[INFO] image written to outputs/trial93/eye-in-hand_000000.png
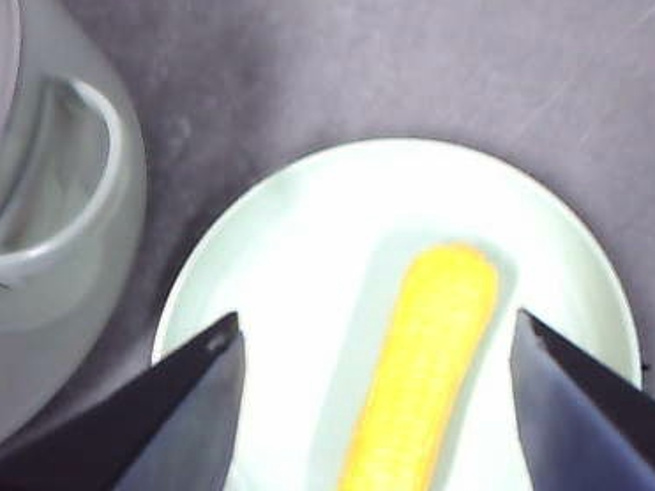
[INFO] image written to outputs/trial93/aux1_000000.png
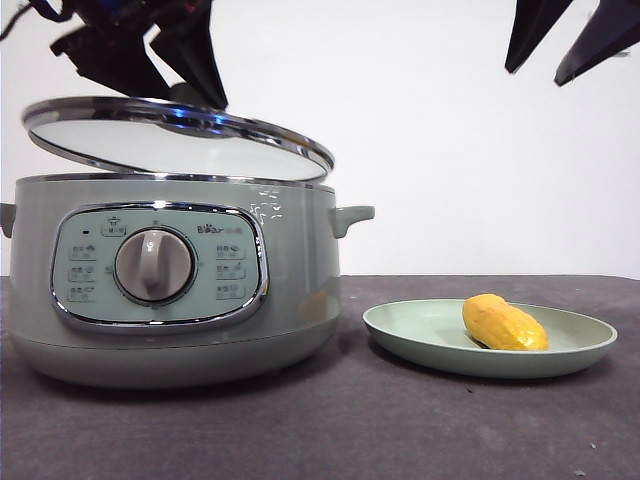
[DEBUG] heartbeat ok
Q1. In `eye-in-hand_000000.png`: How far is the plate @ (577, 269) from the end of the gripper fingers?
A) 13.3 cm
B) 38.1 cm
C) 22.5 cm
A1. C

